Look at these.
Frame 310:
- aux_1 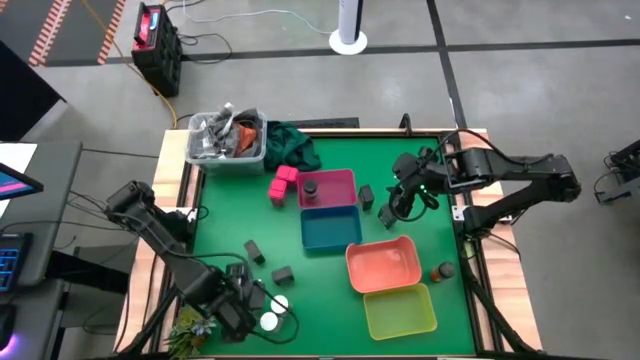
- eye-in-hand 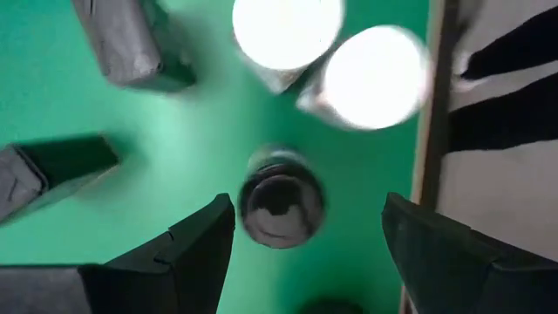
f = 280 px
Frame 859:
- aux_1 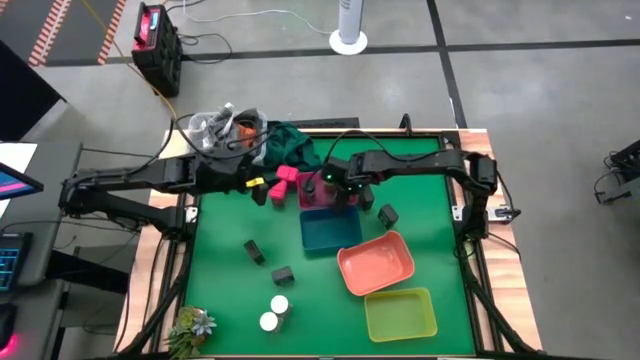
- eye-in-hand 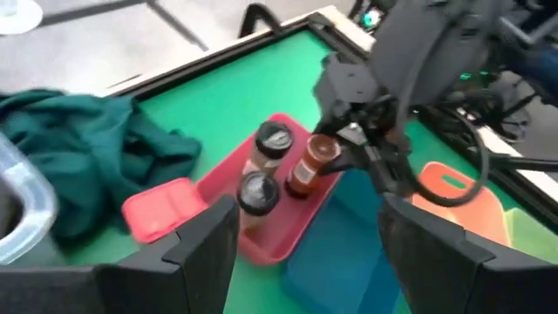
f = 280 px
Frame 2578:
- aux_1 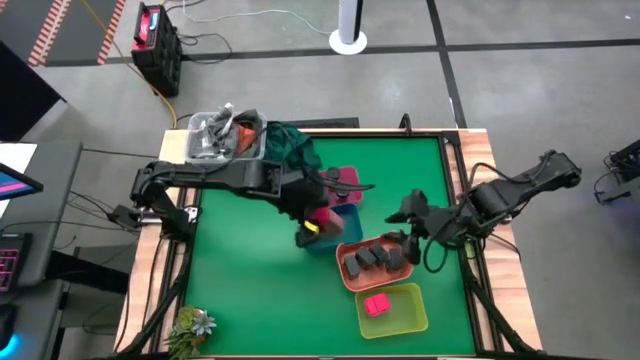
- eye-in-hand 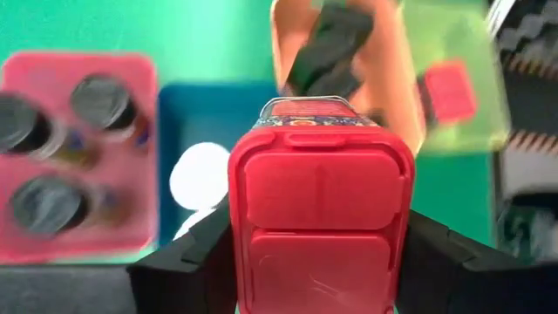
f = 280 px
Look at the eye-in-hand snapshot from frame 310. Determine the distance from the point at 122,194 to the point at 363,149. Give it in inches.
8.1 inches
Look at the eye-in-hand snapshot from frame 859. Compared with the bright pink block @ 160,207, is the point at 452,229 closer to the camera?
yes
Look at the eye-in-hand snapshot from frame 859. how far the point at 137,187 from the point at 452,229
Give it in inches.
11.0 inches
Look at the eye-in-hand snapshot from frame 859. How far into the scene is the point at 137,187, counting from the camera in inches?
11.0 inches
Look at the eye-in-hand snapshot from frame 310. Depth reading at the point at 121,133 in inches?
8.9 inches
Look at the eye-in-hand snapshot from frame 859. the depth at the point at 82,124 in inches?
12.4 inches
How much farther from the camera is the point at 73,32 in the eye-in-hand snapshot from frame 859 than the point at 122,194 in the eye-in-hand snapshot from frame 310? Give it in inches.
51.6 inches
